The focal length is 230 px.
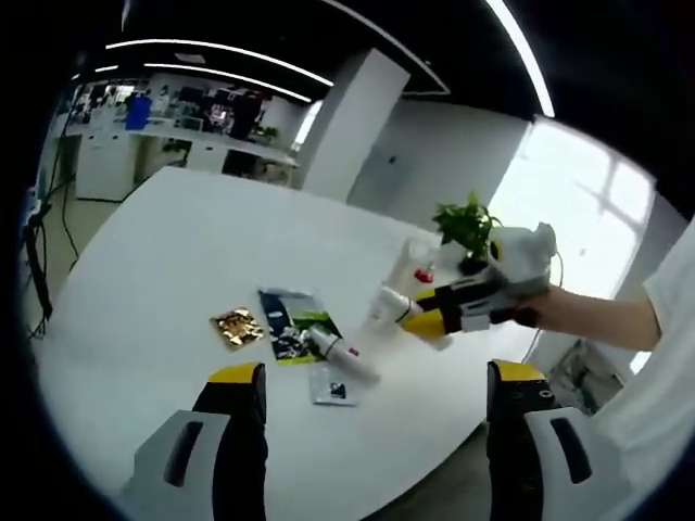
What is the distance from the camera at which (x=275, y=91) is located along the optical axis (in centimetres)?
388.2

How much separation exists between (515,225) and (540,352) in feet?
4.31

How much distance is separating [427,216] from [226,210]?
2578 millimetres

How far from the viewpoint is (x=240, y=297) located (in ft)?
1.06

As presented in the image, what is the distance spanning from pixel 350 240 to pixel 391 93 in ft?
8.81

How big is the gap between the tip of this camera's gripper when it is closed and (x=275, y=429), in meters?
0.16

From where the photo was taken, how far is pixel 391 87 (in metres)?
2.28

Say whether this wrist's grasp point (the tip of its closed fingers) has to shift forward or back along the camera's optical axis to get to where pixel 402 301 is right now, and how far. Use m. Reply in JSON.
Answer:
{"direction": "forward", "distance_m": 0.137}

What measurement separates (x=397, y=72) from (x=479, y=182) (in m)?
1.80

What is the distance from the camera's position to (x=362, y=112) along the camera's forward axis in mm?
2366

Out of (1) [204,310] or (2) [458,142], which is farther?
(2) [458,142]

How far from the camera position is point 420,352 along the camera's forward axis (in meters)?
0.41

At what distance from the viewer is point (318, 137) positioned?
95.31 inches

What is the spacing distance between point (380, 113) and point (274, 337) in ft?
9.98

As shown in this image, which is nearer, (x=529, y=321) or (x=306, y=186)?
(x=529, y=321)

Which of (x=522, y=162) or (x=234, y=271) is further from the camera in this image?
(x=522, y=162)

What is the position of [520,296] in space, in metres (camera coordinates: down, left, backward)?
(0.032, -0.167, -0.216)

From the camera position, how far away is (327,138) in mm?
2390

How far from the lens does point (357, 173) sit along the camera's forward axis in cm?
294.1

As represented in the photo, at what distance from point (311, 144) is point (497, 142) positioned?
2284 millimetres

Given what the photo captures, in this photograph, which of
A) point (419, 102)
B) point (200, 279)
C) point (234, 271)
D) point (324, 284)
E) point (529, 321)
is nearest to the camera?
point (529, 321)

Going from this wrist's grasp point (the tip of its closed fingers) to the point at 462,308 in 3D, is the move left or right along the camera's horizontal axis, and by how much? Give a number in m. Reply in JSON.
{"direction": "right", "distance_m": 0.103}

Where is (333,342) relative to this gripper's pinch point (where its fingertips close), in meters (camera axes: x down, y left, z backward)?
(0.051, 0.048, -0.176)

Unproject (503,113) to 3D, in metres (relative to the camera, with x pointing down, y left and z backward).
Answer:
(-1.906, -1.634, -2.000)

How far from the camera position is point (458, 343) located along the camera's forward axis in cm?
50.2

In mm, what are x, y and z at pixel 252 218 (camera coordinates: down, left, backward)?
(-140, 336, -581)

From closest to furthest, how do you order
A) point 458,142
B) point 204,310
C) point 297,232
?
1. point 204,310
2. point 297,232
3. point 458,142
